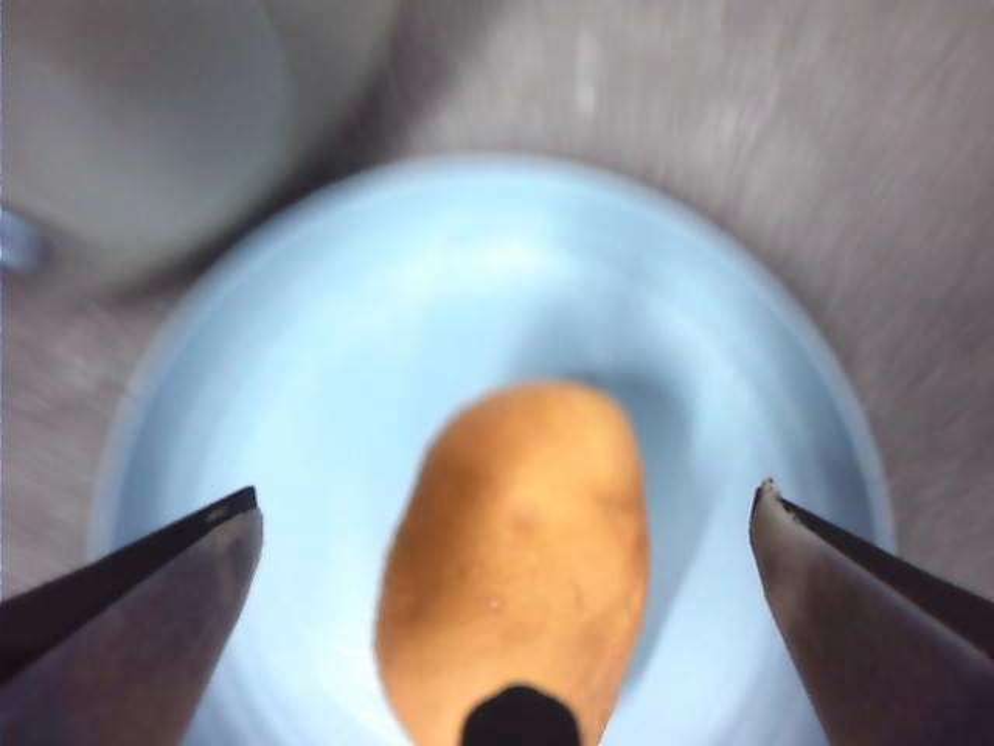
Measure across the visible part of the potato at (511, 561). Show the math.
True size ≈ 6.1 cm
Opposite edges: (511, 389), (511, 684)
Size in pixels = 684 − 389 = 295 px
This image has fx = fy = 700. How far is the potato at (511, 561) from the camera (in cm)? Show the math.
Depth = focal length × true size / size in pixels = 700 × 6.1 / 295 = 14.5 cm
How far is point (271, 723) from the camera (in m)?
0.095
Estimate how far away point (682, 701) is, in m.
0.184
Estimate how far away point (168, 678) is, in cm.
7.3
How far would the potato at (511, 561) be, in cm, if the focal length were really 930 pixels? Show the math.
Depth = focal length × true size / size in pixels = 930 × 6.1 / 295 = 19.2 cm
